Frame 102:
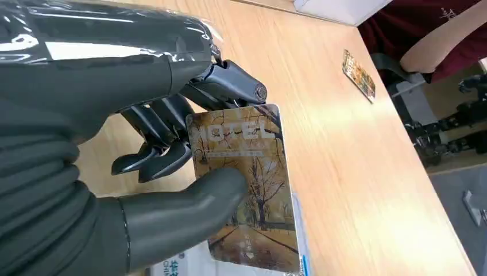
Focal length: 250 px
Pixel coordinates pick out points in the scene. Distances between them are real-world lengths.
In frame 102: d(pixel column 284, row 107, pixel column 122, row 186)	18.6 cm.
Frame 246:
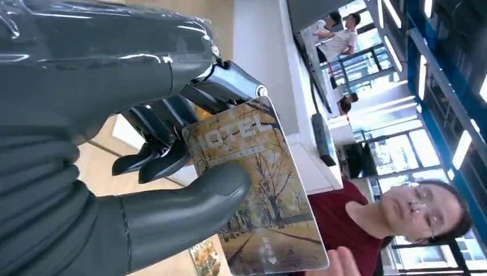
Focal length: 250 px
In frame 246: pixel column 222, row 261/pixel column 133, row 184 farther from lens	Pixel column 222, row 261.
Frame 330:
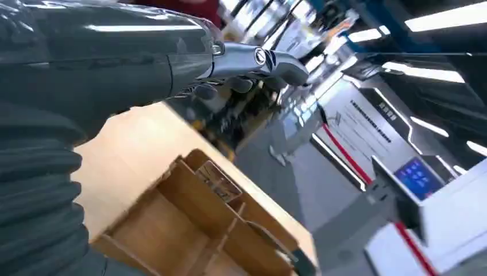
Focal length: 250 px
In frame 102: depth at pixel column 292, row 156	26.5 cm.
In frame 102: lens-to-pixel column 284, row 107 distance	28.3 cm.
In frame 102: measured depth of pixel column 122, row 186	16.6 cm.
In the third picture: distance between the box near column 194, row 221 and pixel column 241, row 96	185.6 cm.
